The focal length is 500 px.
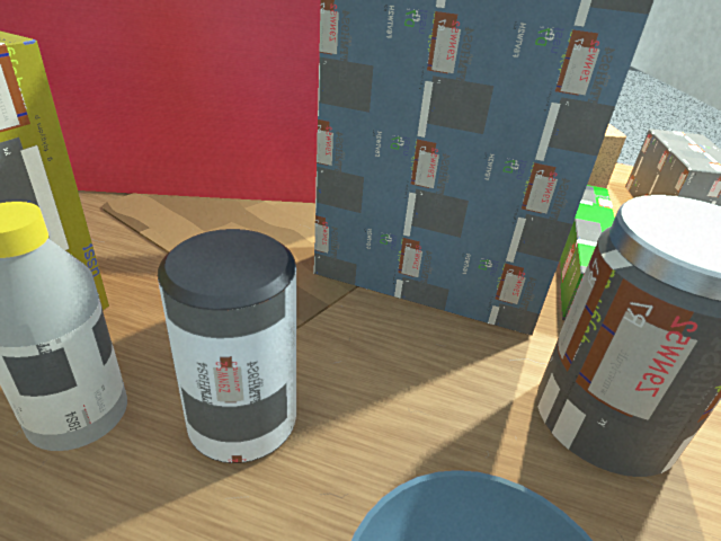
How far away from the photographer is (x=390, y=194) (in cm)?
37.6

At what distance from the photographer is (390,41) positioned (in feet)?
1.045

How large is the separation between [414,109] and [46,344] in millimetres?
254

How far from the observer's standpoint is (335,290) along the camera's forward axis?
42.7cm

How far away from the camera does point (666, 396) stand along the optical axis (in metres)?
0.258

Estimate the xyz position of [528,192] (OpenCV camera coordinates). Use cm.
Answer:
(11.3, -5.3, 33.8)

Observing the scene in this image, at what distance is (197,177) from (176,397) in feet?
0.912

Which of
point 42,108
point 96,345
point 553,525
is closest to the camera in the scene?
point 553,525

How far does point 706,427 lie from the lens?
0.339m

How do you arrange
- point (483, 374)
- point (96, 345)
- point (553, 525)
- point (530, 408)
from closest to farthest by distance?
point (553, 525) < point (96, 345) < point (530, 408) < point (483, 374)

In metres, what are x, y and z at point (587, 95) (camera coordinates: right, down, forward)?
(0.133, -0.103, 0.296)

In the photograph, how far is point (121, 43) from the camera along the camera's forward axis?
455mm

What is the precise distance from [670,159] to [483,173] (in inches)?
13.30

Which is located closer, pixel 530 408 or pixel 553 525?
pixel 553 525

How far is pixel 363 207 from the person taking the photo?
39.0 cm

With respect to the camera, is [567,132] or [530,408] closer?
[567,132]

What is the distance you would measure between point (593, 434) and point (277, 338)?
191 millimetres

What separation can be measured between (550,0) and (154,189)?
421 millimetres

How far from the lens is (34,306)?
0.781ft

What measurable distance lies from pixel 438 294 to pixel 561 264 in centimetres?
15.0

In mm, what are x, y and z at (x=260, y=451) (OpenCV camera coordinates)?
(-57, 103, 287)

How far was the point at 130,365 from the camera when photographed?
346mm

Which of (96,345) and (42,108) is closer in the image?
(96,345)
